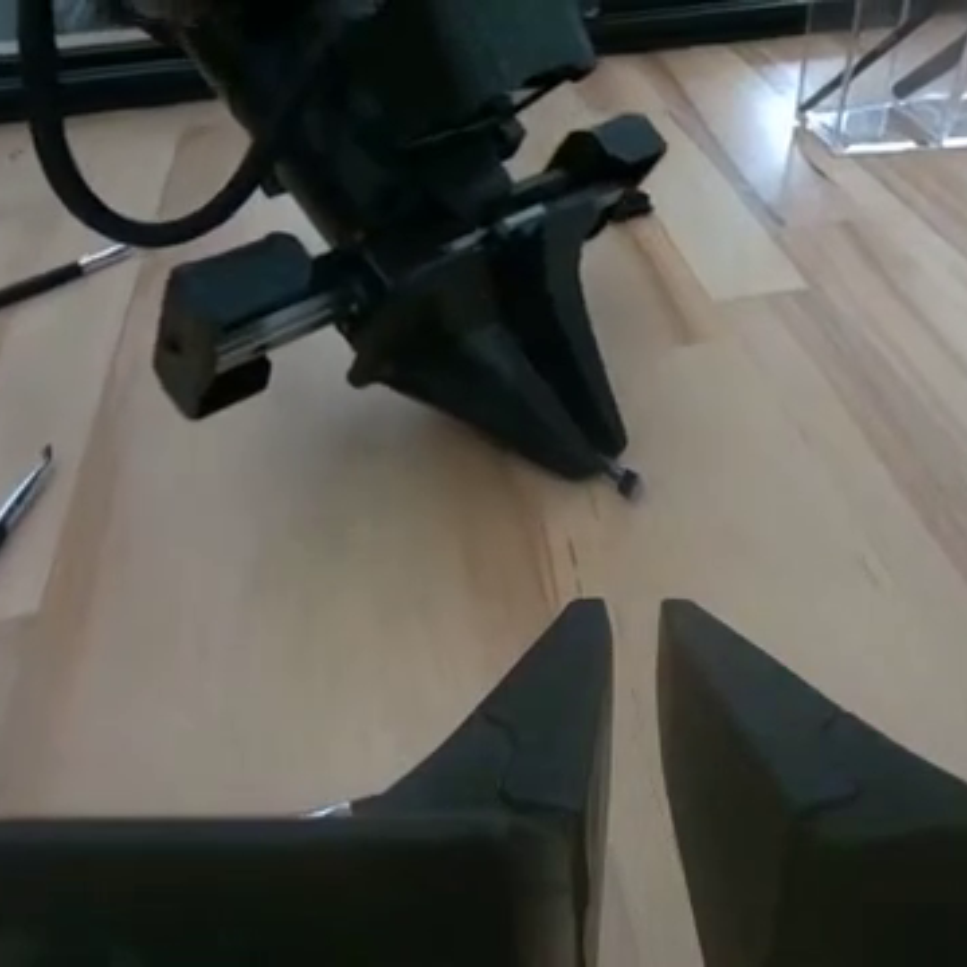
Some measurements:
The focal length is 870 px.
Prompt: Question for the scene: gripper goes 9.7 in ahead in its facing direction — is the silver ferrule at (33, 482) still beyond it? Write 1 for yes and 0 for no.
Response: 0

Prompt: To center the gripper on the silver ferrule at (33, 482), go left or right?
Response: Left.

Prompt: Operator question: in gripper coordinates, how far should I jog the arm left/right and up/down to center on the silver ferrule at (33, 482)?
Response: Left by 7.0 in; down by 1.6 in.

